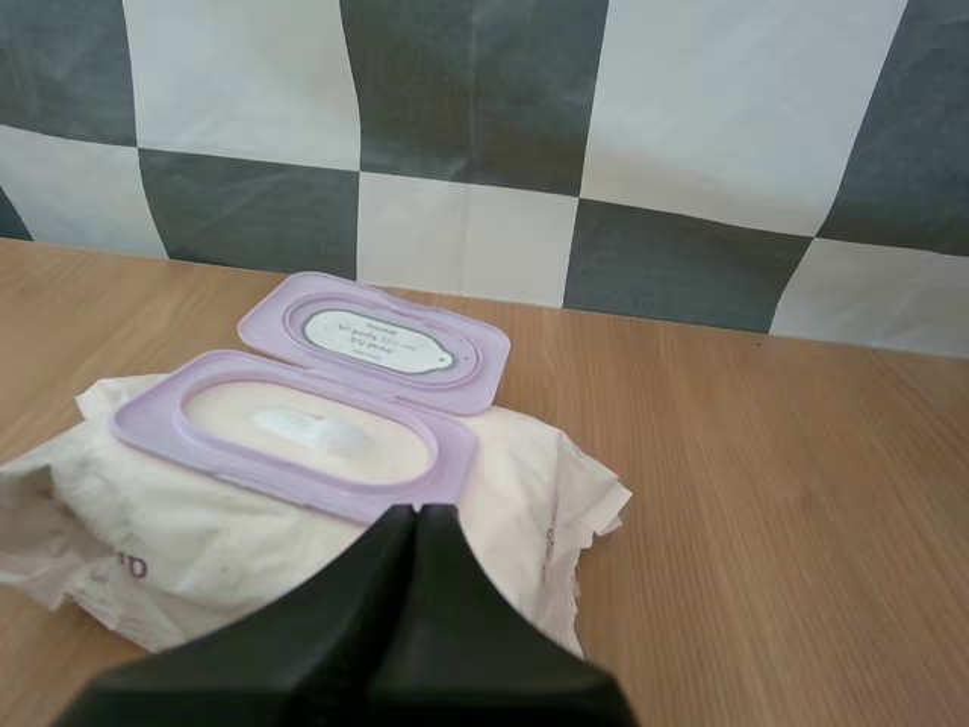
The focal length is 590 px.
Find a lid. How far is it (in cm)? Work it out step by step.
Position in the image: (439, 359)
Endpoints: (258, 305), (498, 379)
Size in pixels = √((498 − 258)² + (379 − 305)²) = 251 px
Physical size ≈ 11.2 cm
Distance from the camera = focal length × physical size / size in pixels = 590 × 11.2 / 251 = 26.3 cm
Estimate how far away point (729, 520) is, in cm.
28.3
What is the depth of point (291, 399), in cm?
21.2
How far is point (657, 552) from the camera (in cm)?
26.4
